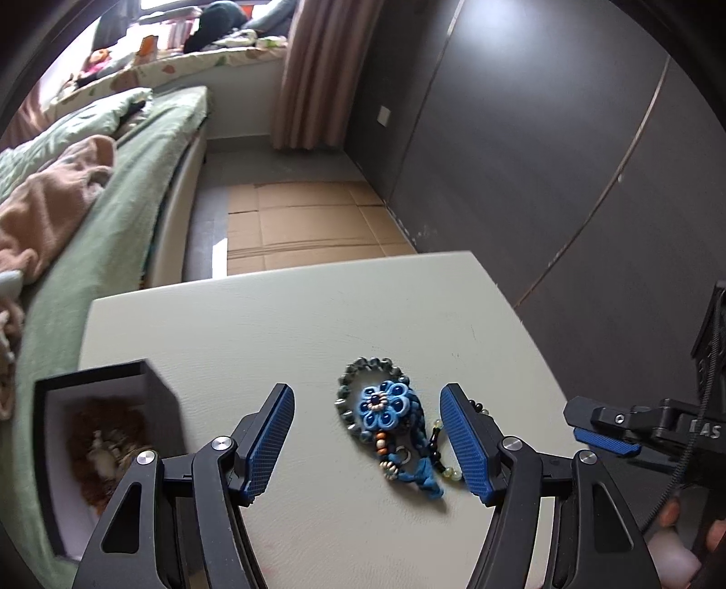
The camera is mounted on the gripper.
Input: I want to know how far the surface at (389, 222) is from the surface at (205, 323). I need it in cm. Tell me briefly.
Output: As the crow flies, the surface at (389, 222) to the surface at (205, 323) is 104.6 cm.
Input: I want to know how far the surface at (310, 193) is from the surface at (189, 299). I need it in cm. Tell me briefly.
Output: As the crow flies, the surface at (310, 193) to the surface at (189, 299) is 109.0 cm.
Input: I want to know how far the surface at (354, 407) is from the surface at (542, 272). I need it in cm. Tell me briefly.
Output: As the crow flies, the surface at (354, 407) to the surface at (542, 272) is 60.4 cm.
